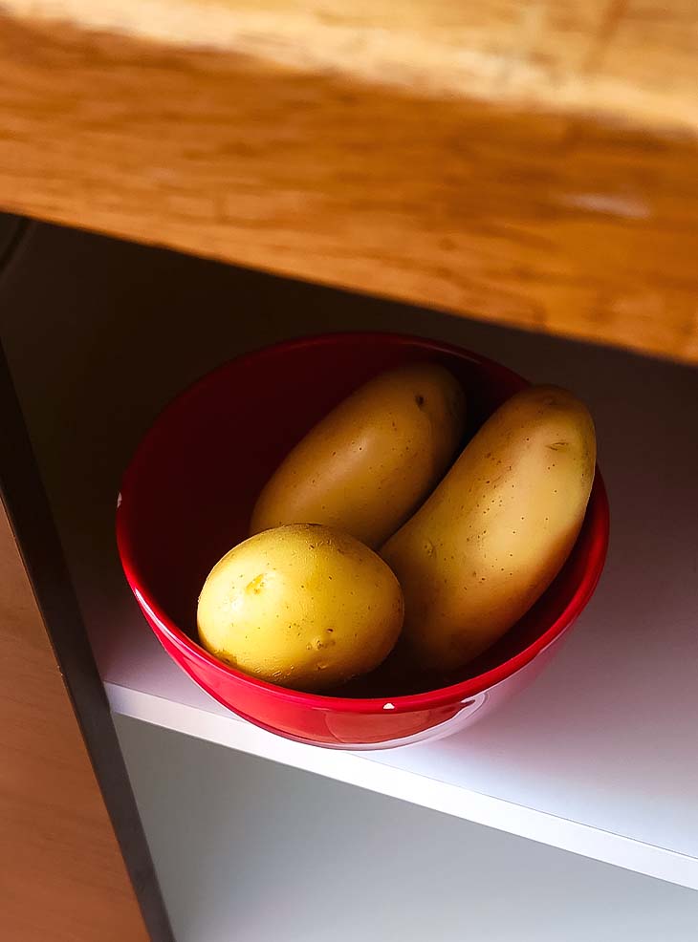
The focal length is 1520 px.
[request] Find the depth of the potato at (494,527). Use cm. Round it. Return JSON.
[reply] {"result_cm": 51}
[request] Judging by the image, how wide do you think the potato at (494,527) is? Use cm. Round it. Return JSON.
[reply] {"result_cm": 5}
[request] The potato at (494,527) and the red bowl at (224,490): distance? Use cm. Round it. Return JSON.
[reply] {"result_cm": 14}
[request] Test: the red bowl width greater than 10 cm? Return JSON.
[reply] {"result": true}
